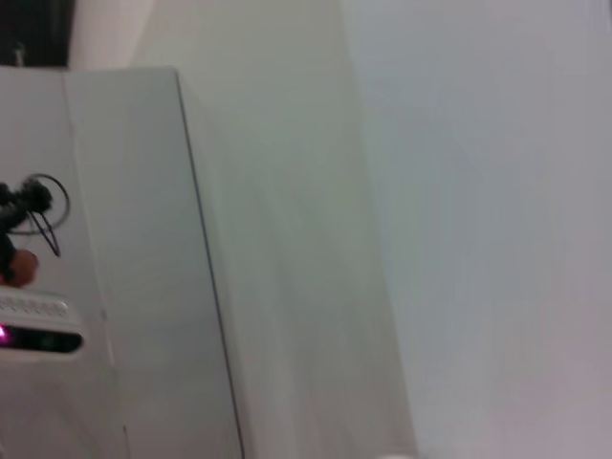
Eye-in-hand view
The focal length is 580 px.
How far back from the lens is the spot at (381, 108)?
718 millimetres
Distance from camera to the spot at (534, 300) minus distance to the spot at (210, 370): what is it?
-1182 millimetres
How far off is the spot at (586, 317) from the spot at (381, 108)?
346 millimetres
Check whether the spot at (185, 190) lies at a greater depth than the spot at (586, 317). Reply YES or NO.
YES
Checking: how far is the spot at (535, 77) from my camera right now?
517 millimetres
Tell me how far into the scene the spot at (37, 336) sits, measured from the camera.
387 millimetres
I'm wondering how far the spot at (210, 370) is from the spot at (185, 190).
548 millimetres
